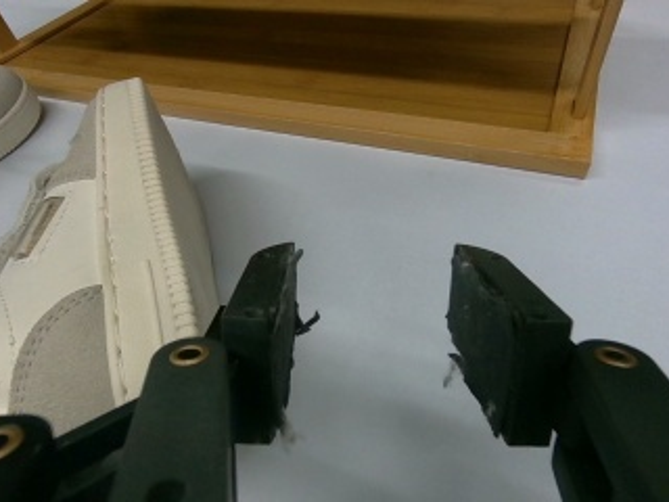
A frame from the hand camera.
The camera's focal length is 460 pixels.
Input: The spot at <389, 431> further away than the spot at <17, 335>?
Output: Yes.
Input: dist the sole at <143, 210> to the spot at <17, 335>? I need it in cm. No need to be exact.
Output: 5
Input: Depth to the spot at <297, 99>, please. I need it in cm. No need to be exact.
Output: 28
Input: From the camera, how far is the sole at <143, 210>? I need it in cm. No need to be exact.
Output: 14
